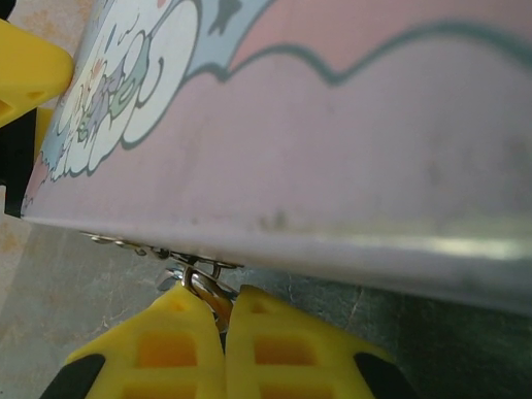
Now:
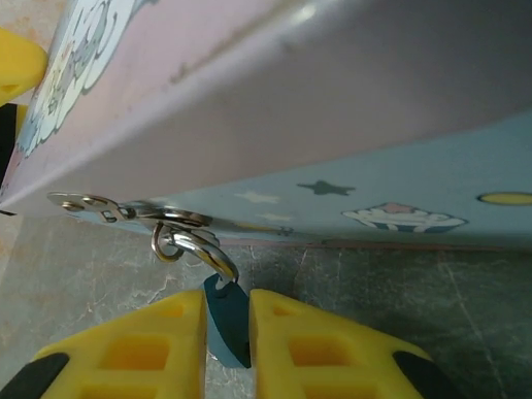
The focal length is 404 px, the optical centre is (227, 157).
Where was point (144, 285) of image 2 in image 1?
hidden
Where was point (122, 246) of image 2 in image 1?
[141, 262]
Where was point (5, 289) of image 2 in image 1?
[18, 285]
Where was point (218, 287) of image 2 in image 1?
hidden
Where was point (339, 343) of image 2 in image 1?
on the gripper
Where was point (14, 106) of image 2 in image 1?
[34, 114]
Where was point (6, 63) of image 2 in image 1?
[30, 79]
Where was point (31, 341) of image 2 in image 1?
[44, 345]
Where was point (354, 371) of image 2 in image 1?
on the gripper
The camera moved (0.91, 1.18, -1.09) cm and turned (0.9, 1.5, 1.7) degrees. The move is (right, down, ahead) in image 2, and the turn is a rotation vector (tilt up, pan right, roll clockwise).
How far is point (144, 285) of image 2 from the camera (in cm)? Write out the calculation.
Match in image 1: hidden, so can't triangulate
Depth ≈ 19.6 cm
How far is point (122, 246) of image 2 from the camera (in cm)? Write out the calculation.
Match in image 1: (141, 262)
Lens distortion: small
Corrected for the turn = (141, 262) rotated by (-0.9, -1.5, -1.7) degrees = (133, 272)
Shift in y = 272 - 246 = 26 px
Pixels from centre = 272 - 157 = 115 px
Depth = (focal length × move down - pixels from centre × move ahead) / shift = (404 × 1.18 - 115 × (-1.09)) / 26 = (476.72 - (-125.35)) / 26 = 602.07 / 26 = 23.2 cm
